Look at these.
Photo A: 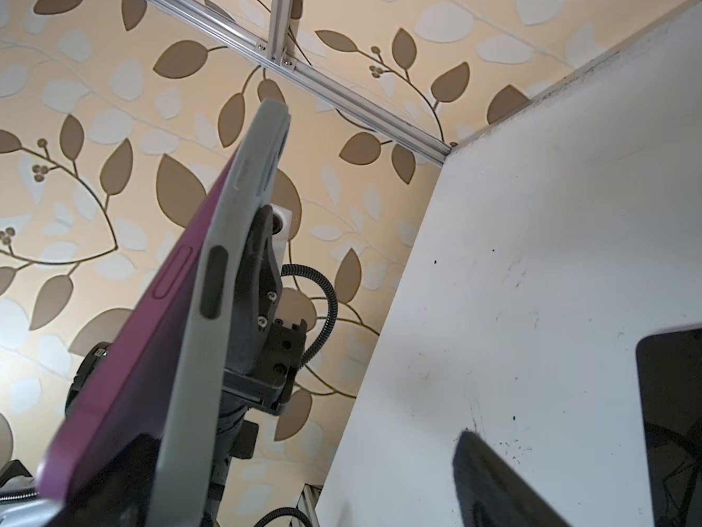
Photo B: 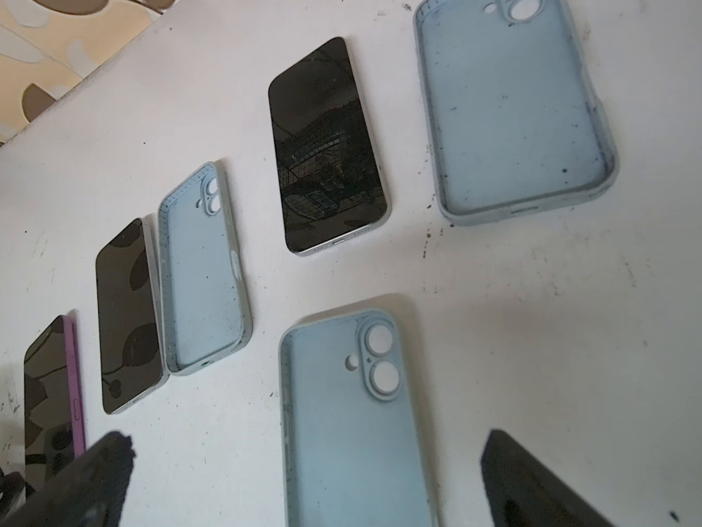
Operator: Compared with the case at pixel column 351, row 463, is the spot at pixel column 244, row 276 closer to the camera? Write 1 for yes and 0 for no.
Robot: 0
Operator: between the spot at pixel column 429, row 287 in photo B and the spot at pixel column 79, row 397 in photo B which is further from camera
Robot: spot at pixel column 79, row 397 in photo B
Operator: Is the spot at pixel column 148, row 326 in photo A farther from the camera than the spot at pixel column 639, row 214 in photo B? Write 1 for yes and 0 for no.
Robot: 0
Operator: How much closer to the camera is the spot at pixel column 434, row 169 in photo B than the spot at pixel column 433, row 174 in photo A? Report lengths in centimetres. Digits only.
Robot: 65.4
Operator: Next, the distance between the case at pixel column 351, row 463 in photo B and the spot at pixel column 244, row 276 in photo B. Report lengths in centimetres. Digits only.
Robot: 13.0
